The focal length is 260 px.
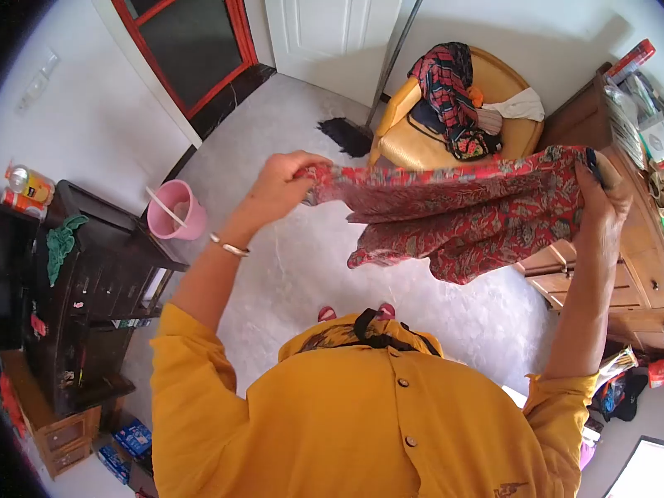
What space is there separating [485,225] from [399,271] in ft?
3.401

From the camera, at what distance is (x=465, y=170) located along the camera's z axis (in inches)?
8.45

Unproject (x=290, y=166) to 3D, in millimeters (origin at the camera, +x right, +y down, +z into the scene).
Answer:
(-52, -100, 298)

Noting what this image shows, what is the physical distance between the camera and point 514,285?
4.027 ft

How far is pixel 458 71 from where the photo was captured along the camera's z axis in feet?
2.549

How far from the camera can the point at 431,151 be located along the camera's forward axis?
0.980 meters

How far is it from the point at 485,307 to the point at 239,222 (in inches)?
56.00

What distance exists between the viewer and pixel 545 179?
0.183m

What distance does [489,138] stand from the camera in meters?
0.906

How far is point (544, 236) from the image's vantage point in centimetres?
21.1

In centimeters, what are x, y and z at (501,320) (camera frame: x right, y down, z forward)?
(99.1, 42.5, 122.5)

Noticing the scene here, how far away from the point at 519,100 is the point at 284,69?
1401 millimetres

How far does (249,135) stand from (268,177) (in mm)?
1287

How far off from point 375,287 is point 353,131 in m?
0.901

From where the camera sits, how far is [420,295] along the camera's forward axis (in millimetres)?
1268

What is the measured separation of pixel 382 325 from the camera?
16.55 inches

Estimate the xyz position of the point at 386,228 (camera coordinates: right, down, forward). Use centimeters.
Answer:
(12.1, -4.5, 56.3)
